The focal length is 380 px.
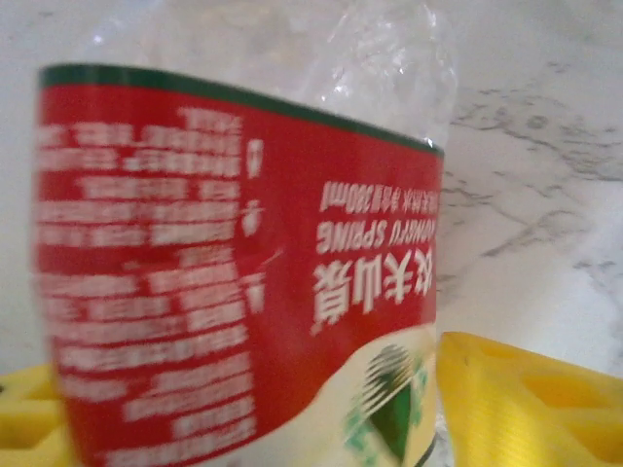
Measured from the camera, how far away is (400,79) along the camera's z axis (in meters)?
0.10

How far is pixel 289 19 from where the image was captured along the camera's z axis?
103 millimetres

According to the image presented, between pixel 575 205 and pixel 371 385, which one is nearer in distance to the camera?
pixel 371 385

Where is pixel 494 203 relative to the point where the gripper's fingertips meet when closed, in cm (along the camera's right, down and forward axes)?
(5.2, -3.8, 1.3)

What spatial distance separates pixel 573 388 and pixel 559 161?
69 mm

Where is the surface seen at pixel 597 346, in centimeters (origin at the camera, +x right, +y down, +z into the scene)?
(8.6, 3.4, 11.2)

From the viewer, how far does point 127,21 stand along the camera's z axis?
0.325 ft

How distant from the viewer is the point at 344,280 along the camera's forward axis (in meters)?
0.07

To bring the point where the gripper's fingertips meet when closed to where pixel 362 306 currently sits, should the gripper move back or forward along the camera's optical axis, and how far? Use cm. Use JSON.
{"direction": "back", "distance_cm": 2.1}

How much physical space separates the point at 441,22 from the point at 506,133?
0.04 meters

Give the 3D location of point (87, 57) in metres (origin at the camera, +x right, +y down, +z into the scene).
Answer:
(-0.058, -0.046, 0.099)

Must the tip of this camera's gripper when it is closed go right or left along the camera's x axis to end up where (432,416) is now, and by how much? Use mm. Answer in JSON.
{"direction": "right", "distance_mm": 30}

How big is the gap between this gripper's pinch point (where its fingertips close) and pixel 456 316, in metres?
0.04

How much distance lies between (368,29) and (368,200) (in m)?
0.06

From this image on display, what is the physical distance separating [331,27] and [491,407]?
98 millimetres

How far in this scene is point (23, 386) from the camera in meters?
0.07

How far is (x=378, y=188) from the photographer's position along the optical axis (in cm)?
7.5

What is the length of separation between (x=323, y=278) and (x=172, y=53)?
76 mm

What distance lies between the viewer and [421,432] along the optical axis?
8.8 centimetres

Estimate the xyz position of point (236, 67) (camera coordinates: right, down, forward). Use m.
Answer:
(-0.020, -0.044, 0.102)

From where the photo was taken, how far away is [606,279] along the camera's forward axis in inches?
4.42

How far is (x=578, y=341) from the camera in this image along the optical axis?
0.367ft

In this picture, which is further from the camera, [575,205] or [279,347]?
[575,205]

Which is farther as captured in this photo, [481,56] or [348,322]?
[481,56]

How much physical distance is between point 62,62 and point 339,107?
0.07m
